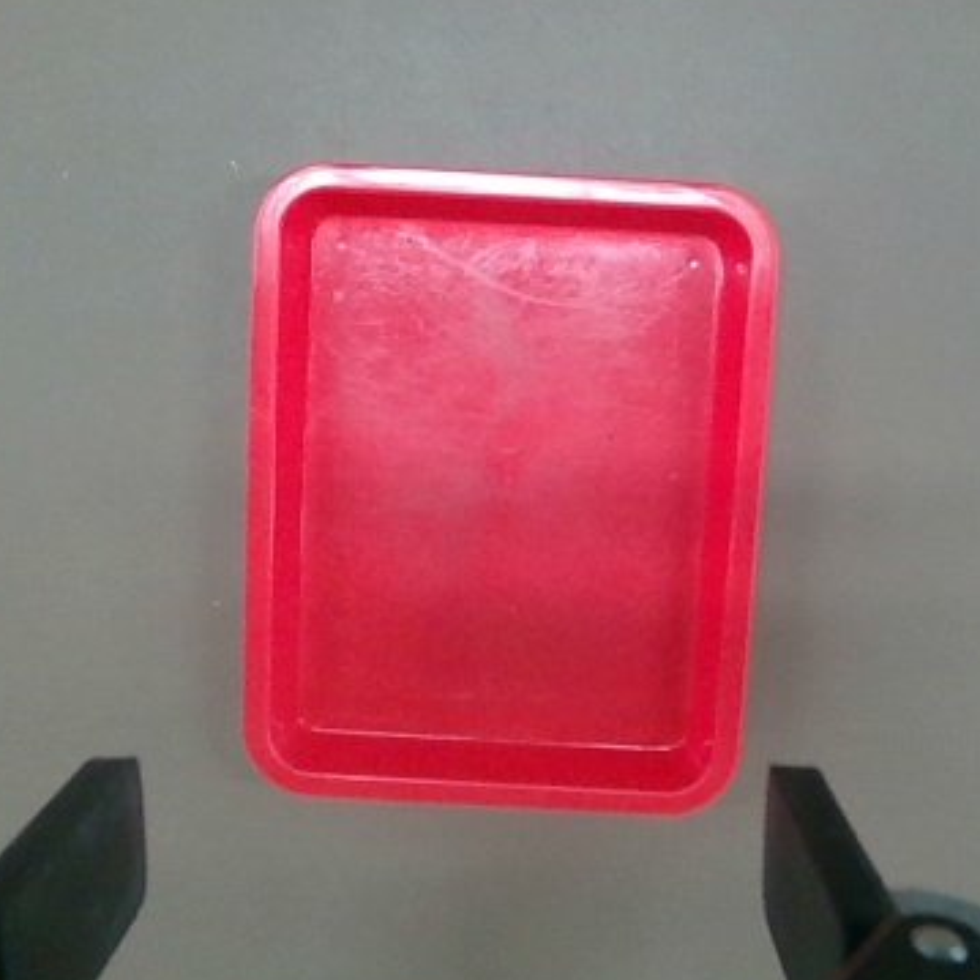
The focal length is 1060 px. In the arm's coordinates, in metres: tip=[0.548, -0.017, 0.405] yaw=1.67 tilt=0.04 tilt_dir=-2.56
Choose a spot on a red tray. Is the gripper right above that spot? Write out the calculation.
Red tray: pixel (509, 372)
Going straight down, the gripper lands at: (523, 454)
Error right in the image ≈ -0.007 m
Error up in the image ≈ 0.044 m
Image right, in the arm's axes = (cos(yaw), sin(yaw)) = (cos(1.67), sin(1.67)) = (-0.099, 0.995)
Image up, in the arm's axes = (-sin(yaw), cos(yaw)) = (-0.995, -0.099)
Move = error right × image right + error up × image up = -0.007 × (-0.099, 0.995) + 0.044 × (-0.995, -0.099) = (-0.043, -0.011) m
Target = tip + move = (0.548, -0.017) + (-0.043, -0.011) = (0.505, -0.028) m
Length of the move = √((-0.043)² + (-0.011)²) = 0.044 m
Lined up (within 0.02 m)? 0.044 ≥ 0.02, so no
